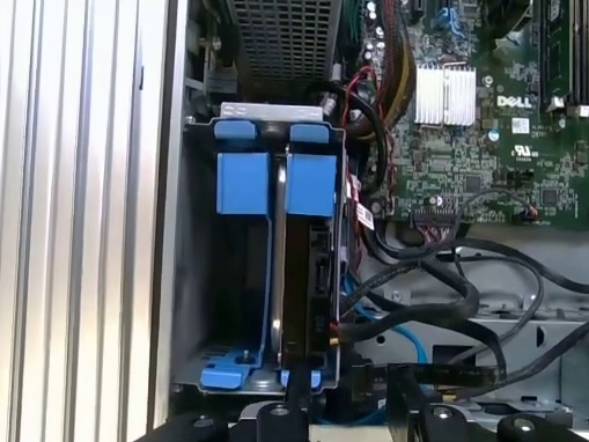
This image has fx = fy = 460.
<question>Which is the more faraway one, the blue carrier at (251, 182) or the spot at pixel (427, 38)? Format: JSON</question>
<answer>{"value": "spot at pixel (427, 38)"}</answer>
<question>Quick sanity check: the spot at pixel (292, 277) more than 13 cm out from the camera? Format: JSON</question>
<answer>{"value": true}</answer>
